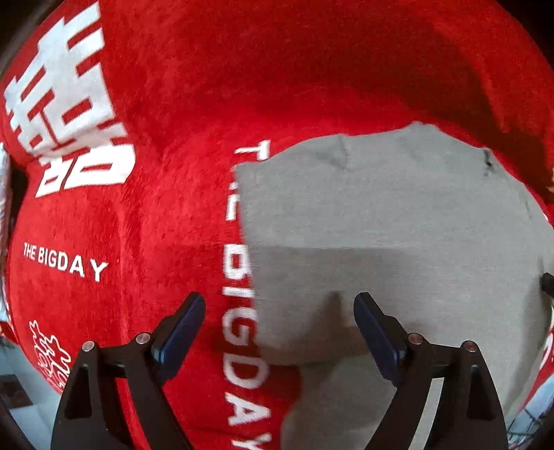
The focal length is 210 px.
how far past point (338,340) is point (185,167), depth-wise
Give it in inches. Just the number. 3.3
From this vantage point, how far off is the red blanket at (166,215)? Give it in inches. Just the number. 7.6
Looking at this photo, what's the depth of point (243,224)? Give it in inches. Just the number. 6.4
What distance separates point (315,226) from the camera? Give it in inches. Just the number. 5.8
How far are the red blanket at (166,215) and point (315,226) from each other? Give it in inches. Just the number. 5.7
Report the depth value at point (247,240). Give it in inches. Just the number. 6.1
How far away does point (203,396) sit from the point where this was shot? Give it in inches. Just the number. 5.1
